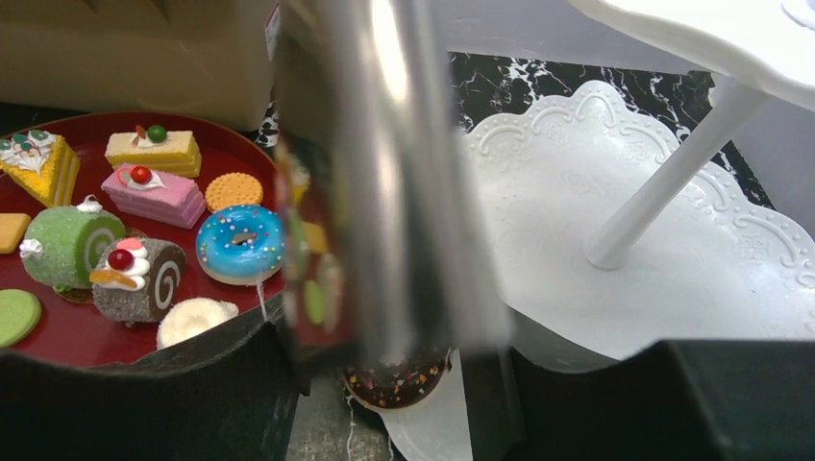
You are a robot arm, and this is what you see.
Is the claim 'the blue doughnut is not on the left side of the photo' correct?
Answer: no
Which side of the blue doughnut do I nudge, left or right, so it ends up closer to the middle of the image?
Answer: left
